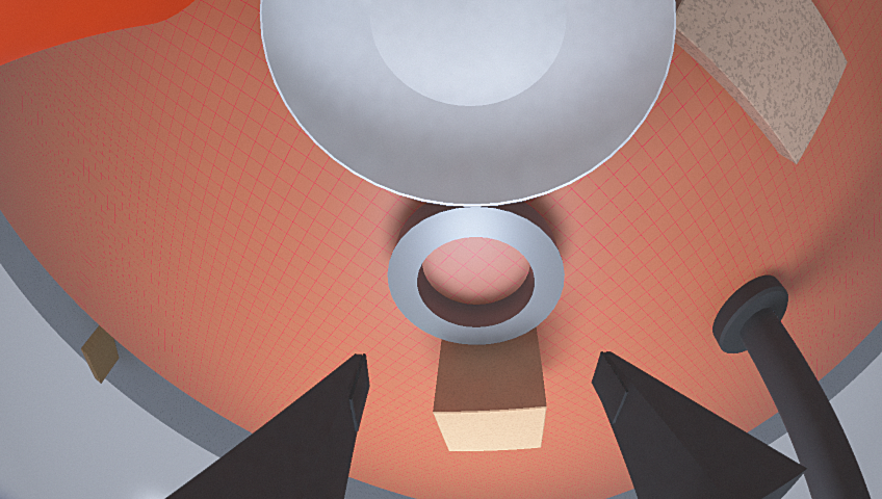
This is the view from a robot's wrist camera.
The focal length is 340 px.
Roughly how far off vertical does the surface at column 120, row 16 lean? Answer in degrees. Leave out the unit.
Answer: 1
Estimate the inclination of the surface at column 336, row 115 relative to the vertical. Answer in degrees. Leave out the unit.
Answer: 35
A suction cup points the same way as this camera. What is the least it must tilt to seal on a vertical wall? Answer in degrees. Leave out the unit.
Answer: 55
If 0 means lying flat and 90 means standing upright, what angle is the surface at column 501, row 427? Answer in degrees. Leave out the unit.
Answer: 0
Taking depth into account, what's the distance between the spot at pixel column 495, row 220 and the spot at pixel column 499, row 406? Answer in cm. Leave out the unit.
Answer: 12
